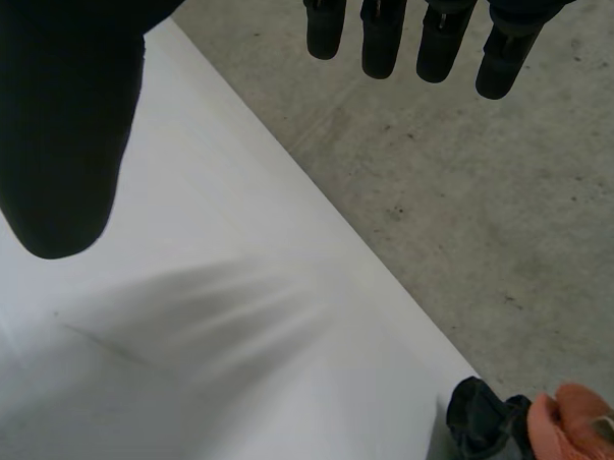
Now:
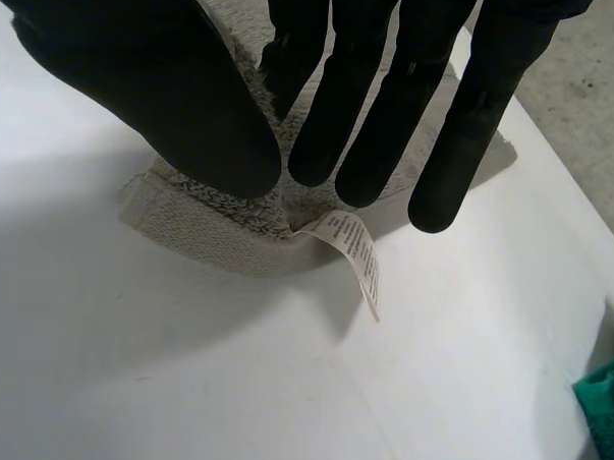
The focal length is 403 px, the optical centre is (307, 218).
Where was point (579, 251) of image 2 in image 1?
[411, 358]
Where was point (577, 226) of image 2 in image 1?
[409, 333]
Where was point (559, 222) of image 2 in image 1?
[390, 332]
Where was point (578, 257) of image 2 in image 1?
[410, 364]
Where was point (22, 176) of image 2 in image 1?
out of view
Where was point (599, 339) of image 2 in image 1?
[431, 444]
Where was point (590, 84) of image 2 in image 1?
[400, 210]
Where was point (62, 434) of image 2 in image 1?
out of view
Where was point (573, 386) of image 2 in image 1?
out of view
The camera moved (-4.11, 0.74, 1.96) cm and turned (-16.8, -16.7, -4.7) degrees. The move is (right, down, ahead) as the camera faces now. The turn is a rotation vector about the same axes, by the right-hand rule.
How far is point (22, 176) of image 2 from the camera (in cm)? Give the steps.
Same point in image 1: out of view, so can't triangulate
Estimated depth ~ 13.2 cm
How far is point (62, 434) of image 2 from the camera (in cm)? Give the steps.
Same point in image 1: out of view, so can't triangulate
Estimated depth ~ 10.4 cm
